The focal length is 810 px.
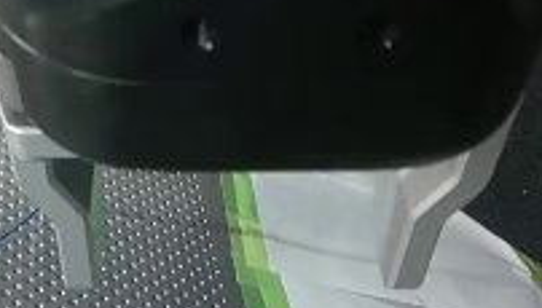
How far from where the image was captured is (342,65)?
0.303 feet

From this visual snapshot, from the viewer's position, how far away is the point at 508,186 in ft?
3.611

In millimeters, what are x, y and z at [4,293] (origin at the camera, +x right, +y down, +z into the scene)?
(-230, 119, 677)

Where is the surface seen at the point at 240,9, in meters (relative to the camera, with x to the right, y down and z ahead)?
(-0.003, -0.015, 0.086)

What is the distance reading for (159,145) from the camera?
0.098 meters

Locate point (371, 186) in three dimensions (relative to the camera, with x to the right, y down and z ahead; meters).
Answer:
(0.132, 0.043, 1.098)

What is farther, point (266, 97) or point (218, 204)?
point (218, 204)

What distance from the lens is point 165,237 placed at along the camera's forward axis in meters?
0.826

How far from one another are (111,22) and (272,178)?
3.037 feet

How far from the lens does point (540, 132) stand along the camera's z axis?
1066 millimetres

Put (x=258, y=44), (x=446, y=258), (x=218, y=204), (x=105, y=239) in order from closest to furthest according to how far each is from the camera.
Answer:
(x=258, y=44) < (x=105, y=239) < (x=218, y=204) < (x=446, y=258)

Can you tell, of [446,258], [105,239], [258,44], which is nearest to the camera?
[258,44]

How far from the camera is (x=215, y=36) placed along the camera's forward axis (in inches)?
3.46

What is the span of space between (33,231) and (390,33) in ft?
2.335

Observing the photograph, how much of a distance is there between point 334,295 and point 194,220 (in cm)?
16.8

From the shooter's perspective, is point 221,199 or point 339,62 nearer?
point 339,62

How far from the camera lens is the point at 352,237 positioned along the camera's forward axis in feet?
3.206

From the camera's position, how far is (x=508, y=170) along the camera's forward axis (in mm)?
1097

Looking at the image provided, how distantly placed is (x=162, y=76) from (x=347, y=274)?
0.835m

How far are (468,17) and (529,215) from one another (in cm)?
104.9

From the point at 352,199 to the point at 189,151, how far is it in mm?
958

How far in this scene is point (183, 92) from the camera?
9.2 centimetres
